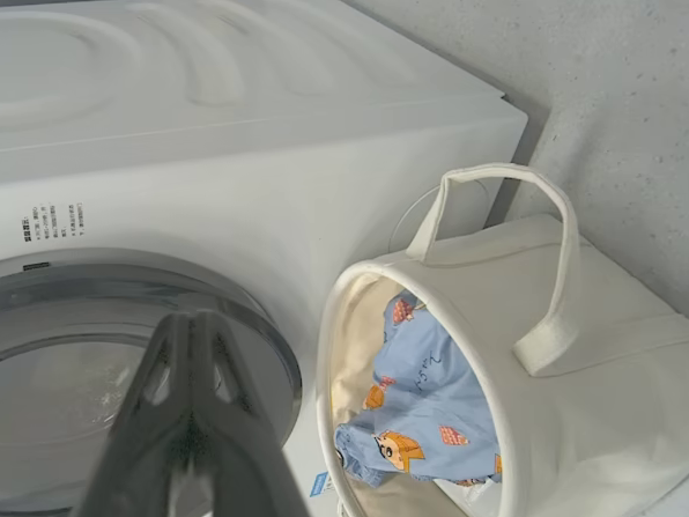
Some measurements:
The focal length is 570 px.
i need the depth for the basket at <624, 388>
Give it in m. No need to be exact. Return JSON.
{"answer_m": 0.45}
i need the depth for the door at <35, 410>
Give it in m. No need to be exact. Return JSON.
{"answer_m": 0.56}
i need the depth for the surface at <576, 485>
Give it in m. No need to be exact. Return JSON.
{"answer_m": 0.46}
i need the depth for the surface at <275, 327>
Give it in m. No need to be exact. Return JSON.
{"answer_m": 0.61}
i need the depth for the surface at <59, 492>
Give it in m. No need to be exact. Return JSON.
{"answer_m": 0.65}
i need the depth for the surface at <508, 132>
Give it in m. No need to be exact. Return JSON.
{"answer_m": 0.61}
